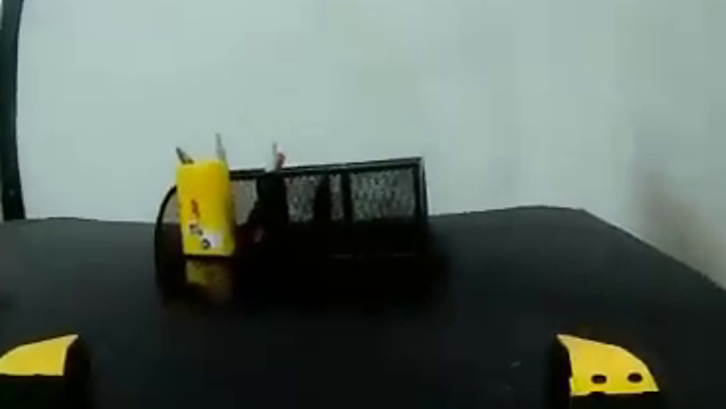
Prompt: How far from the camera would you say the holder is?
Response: 15.1 inches

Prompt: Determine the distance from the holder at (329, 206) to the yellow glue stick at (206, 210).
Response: 4.5 inches

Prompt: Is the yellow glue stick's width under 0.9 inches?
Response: No

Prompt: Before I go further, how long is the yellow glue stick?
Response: 3.2 inches

